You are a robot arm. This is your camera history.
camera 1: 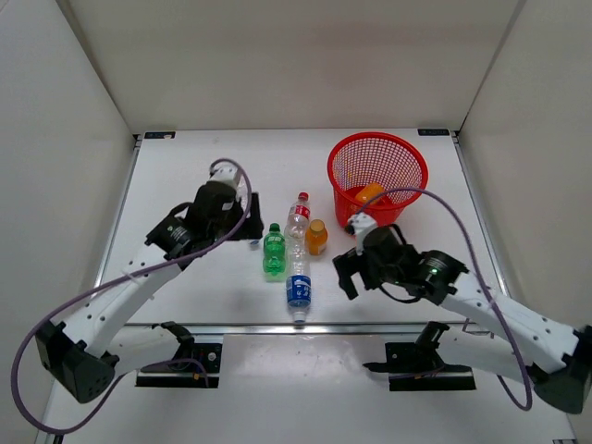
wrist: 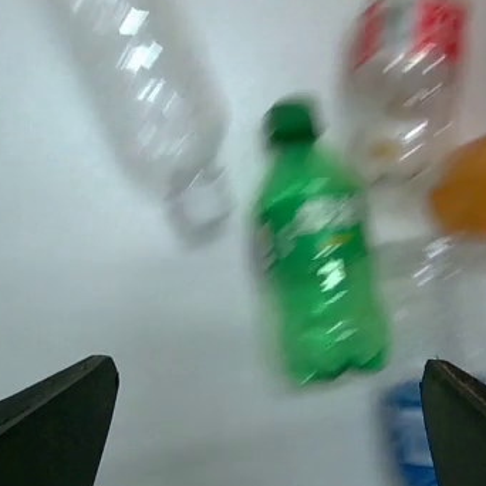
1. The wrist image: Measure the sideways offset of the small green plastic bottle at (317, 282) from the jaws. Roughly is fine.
right by 21 millimeters
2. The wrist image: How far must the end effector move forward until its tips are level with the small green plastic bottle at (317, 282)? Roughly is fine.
roughly 115 millimeters
